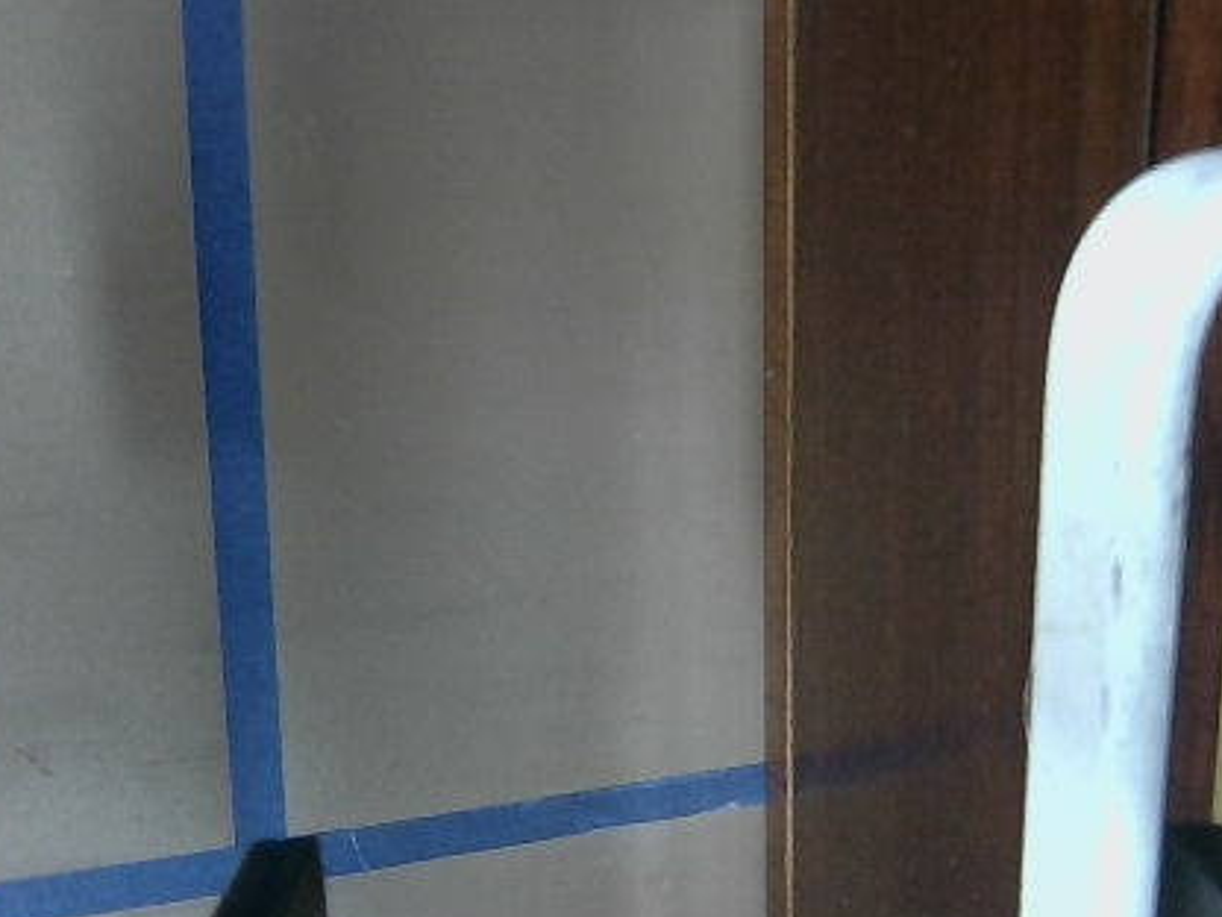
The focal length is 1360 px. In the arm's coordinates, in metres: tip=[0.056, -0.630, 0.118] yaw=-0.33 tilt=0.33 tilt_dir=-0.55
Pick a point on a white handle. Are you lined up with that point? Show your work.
White handle: at (1117, 636)
Going straight down, the gripper lands at: (493, 551)
Gap right in the picture ≈ 0.025 m
Gap up in the picture ≈ 0.037 m (measured parallel to the ground, though from here the point appears below the landing spot)
Picture right, in the arm's axes = (cos(yaw), sin(yaw)) = (cos(-0.33), sin(-0.33)) = (0.946, -0.324)
Picture up, in the arm's axes = (-sin(yaw), cos(yaw)) = (0.324, 0.946)
Move = gap right · picture right + gap up · picture up = 0.025 · (0.946, -0.324) + 0.037 · (0.324, 0.946) = (0.036, 0.027) m
Goal = tip + move = (0.056, -0.630) + (0.036, 0.027) = (0.092, -0.603) m
Length of the move = √(0.036² + 0.027²) = 0.045 m
Lined up (within 0.02 m)? 0.045 ≥ 0.02, so no
